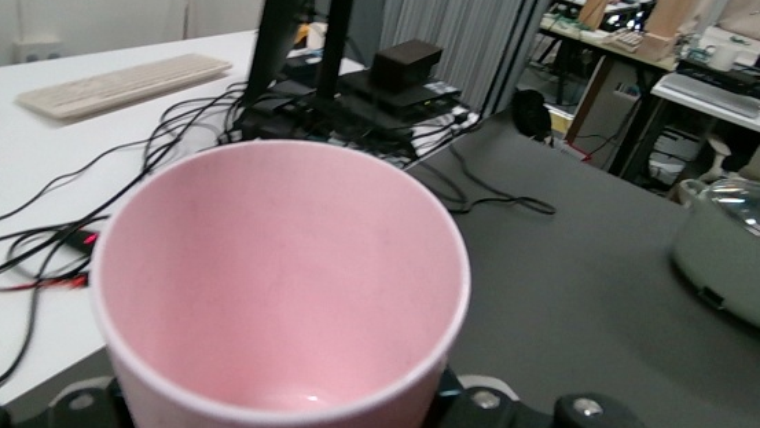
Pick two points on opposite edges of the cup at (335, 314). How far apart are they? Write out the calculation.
Physical span ≈ 6.5 cm
Edge pixels: (96, 314), (465, 314)
Apparent span = 465 - 96 = 369 px
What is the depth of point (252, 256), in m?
0.144
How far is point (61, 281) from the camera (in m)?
0.590
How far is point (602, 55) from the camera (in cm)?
257.5
